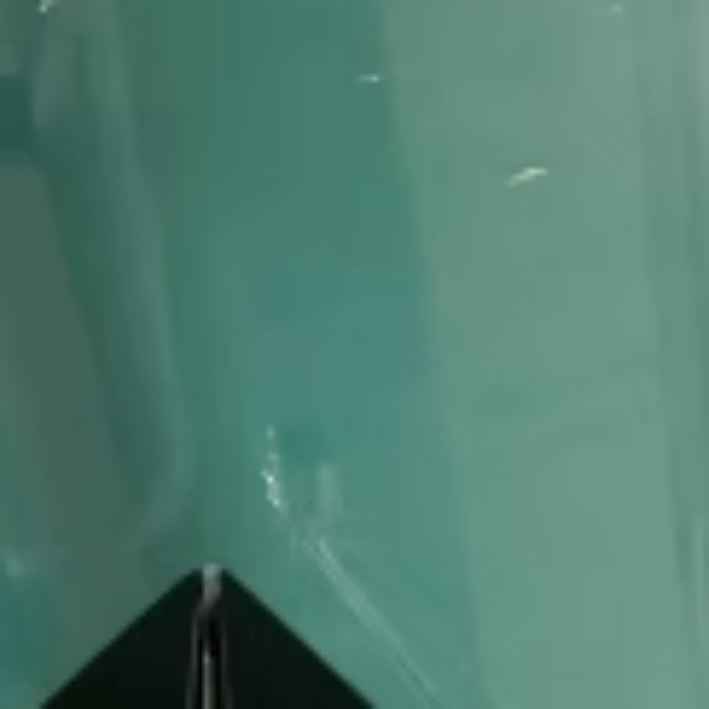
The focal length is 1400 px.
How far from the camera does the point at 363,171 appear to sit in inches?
14.64

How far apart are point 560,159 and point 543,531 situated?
11.3 centimetres

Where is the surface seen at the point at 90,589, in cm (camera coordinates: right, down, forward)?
(-7.3, 6.6, 38.3)

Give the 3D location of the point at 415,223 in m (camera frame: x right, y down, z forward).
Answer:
(0.016, -0.035, 0.381)

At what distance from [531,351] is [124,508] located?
12.4cm

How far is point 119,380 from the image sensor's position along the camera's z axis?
36.7 cm

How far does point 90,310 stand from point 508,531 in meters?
0.146

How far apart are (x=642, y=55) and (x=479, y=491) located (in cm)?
13.0

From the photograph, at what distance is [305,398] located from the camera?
387 millimetres

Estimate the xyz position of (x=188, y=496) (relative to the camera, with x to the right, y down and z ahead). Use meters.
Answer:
(-0.046, 0.040, 0.384)

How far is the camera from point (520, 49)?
37.6 cm

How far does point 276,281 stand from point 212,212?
27 mm

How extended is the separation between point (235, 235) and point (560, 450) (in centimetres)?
12.2

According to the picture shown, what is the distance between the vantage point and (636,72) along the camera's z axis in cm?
38.9

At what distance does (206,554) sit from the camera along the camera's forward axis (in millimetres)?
392

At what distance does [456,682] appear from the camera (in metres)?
0.434

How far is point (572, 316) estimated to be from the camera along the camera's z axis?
1.333ft

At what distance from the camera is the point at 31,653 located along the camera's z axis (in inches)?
15.10
